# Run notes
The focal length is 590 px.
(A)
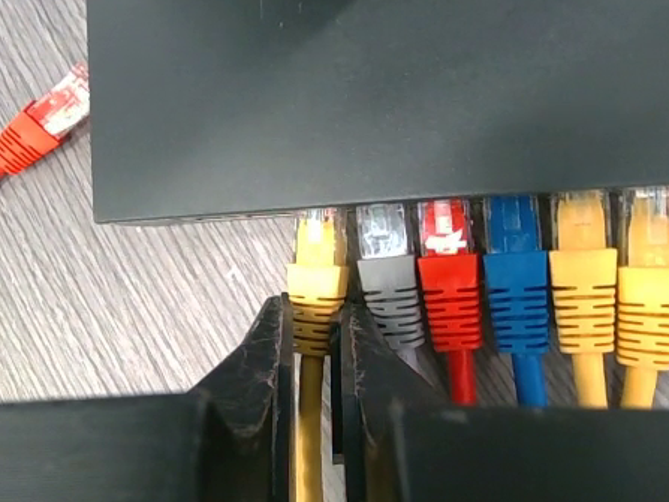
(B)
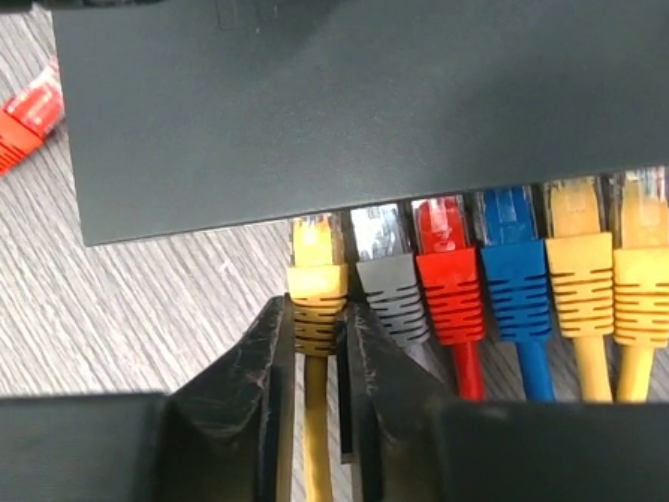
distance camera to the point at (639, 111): 11.5 cm
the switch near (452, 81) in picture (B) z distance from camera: 12.1 cm
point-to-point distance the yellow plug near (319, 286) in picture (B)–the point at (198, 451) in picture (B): 9.1 cm
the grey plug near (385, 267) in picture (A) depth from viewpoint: 13.4 cm
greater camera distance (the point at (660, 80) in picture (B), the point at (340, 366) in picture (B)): the point at (340, 366) in picture (B)
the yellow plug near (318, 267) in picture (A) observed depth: 13.6 cm
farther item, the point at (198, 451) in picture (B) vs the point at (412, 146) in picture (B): the point at (412, 146) in picture (B)
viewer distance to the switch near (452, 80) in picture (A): 12.0 cm
